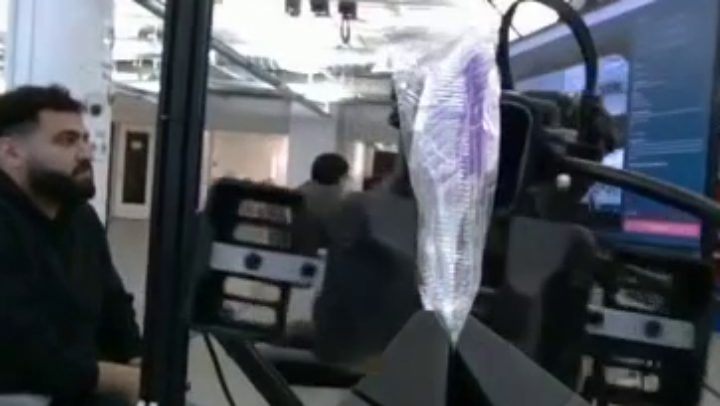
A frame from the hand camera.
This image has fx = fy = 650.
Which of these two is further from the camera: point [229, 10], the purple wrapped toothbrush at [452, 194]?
point [229, 10]
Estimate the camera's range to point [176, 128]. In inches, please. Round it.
24 in
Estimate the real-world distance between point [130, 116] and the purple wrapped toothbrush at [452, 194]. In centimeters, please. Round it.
458 cm
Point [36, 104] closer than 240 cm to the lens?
yes
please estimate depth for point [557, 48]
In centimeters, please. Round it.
118 cm
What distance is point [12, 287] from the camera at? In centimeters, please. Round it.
116 cm
